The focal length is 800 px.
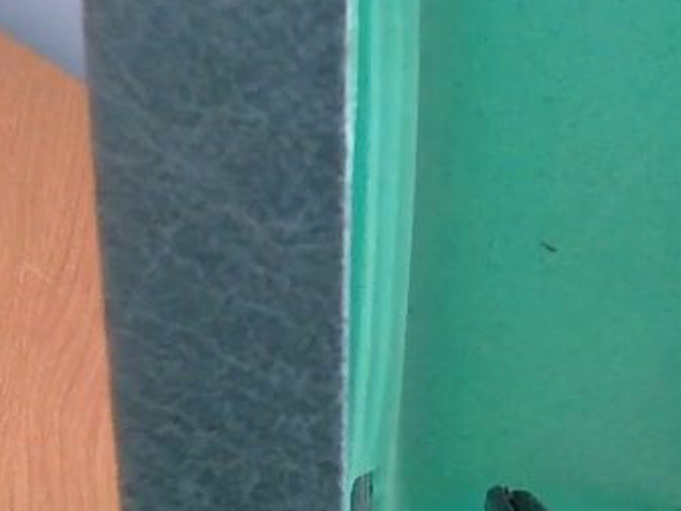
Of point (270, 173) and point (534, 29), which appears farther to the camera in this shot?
point (534, 29)

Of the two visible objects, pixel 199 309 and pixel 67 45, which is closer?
pixel 199 309

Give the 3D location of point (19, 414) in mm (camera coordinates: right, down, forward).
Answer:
(-156, 77, 382)

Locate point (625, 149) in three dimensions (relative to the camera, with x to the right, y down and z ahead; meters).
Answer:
(0.037, -0.014, 0.104)

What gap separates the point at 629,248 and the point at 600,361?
0.055 feet

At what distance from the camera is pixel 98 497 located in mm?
386

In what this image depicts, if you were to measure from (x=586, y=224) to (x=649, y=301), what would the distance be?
0.047ft

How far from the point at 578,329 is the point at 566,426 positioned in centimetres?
1.5

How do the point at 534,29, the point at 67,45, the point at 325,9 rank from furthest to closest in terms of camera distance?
the point at 67,45 → the point at 534,29 → the point at 325,9

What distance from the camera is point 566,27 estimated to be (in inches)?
3.94

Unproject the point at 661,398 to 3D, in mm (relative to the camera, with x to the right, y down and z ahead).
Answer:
(46, 20, 113)

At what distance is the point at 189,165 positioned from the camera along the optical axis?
0.053 m

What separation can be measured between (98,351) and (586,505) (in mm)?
374

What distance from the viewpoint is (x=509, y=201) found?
4.18 inches

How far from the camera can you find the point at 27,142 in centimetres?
51.3

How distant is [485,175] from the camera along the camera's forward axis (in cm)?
10.5

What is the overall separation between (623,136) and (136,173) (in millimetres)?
72

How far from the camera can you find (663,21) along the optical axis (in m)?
0.100

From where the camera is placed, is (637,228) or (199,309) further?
(637,228)

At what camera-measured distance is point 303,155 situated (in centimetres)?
5.3

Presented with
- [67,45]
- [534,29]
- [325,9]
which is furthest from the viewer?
[67,45]

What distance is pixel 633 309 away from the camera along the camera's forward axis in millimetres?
110
